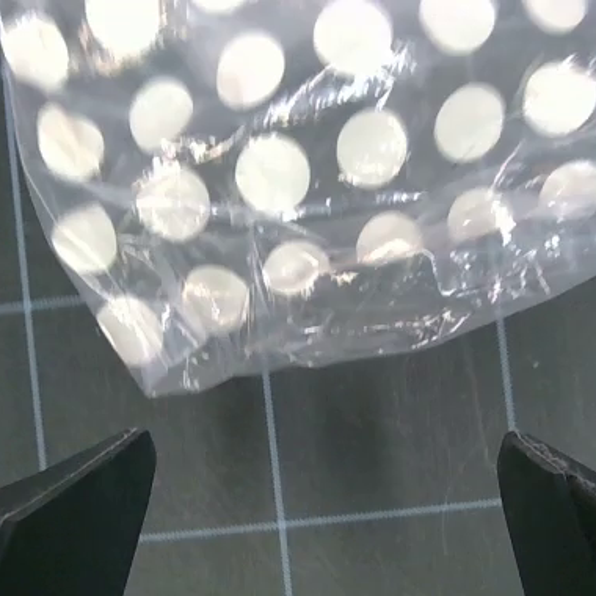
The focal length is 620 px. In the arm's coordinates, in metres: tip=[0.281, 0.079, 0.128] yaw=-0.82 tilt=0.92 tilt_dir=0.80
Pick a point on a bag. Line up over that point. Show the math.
Bag: at (331, 173)
Spot straight below the gripper: (343, 430)
Offset right in the image ≈ -0.004 m
Offset up in the image ≈ 0.108 m
Image right, in the arm's axes = (cos(yaw), sin(yaw)) = (cos(-0.82), sin(-0.82)) = (0.682, -0.731)
Image up, in the arm's axes = (-sin(yaw), cos(yaw)) = (0.731, 0.682)
Move = offset right × image right + offset up × image up = -0.004 × (0.682, -0.731) + 0.108 × (0.731, 0.682) = (0.076, 0.077) m
Target = tip + move = (0.281, 0.079) + (0.076, 0.077) = (0.357, 0.156) m
Distance to move = √(0.076² + 0.077²) = 0.108 m
Lined up already (within 0.02 m)? 0.108 ≥ 0.02, so no
